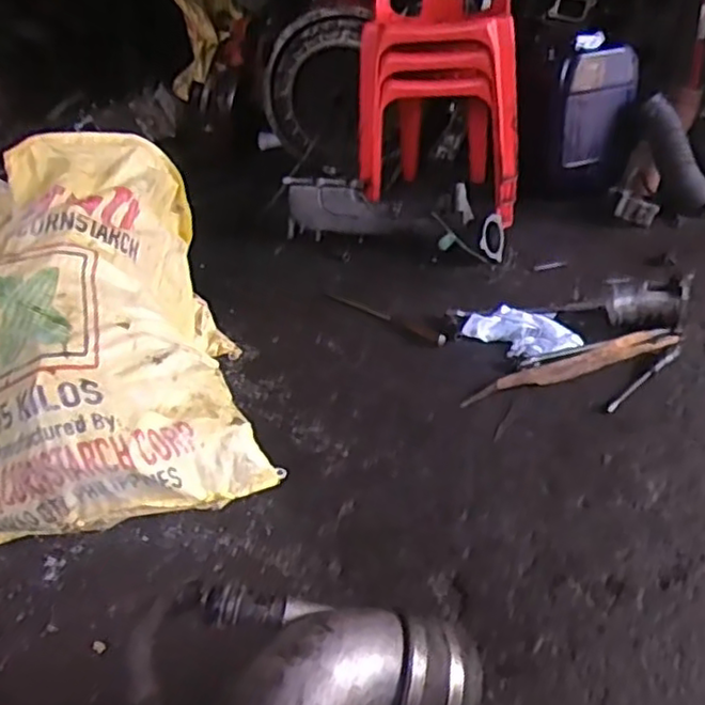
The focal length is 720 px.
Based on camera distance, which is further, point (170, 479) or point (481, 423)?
point (481, 423)

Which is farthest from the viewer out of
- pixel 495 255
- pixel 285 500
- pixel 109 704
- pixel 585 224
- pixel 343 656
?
pixel 585 224

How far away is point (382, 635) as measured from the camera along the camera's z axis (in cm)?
71.2

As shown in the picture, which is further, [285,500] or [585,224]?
[585,224]

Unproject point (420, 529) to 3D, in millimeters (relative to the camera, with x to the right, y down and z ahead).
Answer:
(99, 258, 1058)

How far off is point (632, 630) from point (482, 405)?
49.1cm

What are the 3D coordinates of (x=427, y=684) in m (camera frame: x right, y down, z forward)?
(0.071, 0.313, 0.690)

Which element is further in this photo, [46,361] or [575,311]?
[575,311]

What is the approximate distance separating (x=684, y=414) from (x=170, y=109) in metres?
2.034

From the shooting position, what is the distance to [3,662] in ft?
3.136

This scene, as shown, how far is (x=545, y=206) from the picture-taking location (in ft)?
6.898

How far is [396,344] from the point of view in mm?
1507

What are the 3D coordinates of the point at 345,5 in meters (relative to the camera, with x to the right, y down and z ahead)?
(-0.023, -1.142, 2.318)

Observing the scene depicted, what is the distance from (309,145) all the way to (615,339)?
1462 millimetres

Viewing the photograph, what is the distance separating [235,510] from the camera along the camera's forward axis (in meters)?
1.137

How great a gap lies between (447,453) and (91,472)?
559 millimetres

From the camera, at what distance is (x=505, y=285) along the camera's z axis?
72.53 inches

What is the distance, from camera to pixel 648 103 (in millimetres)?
2082

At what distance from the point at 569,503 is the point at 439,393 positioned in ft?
1.125

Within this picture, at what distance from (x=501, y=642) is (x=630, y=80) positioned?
177.1cm

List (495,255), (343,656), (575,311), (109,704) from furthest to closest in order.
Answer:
1. (495,255)
2. (575,311)
3. (109,704)
4. (343,656)

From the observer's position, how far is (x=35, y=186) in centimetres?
140.4

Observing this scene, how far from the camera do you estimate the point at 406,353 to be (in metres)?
1.483
